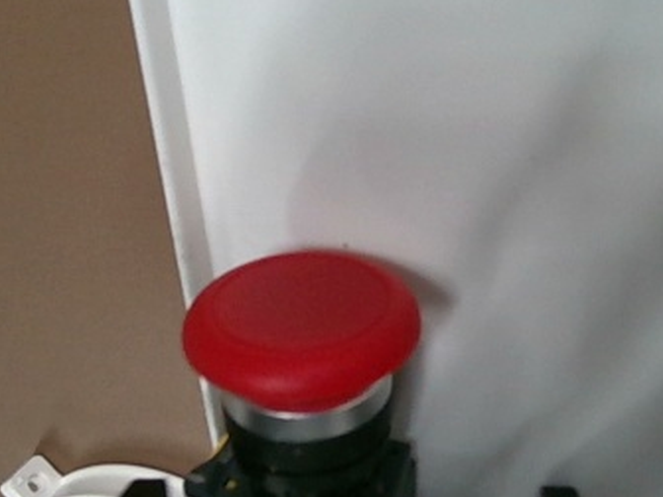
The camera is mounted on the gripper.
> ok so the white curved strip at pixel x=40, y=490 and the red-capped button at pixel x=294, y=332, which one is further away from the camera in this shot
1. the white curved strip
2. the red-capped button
1.
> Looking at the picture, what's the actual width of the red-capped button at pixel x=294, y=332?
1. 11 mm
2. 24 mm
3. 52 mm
3.
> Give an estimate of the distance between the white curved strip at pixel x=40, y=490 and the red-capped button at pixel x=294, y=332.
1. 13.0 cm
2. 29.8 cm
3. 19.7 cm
2.
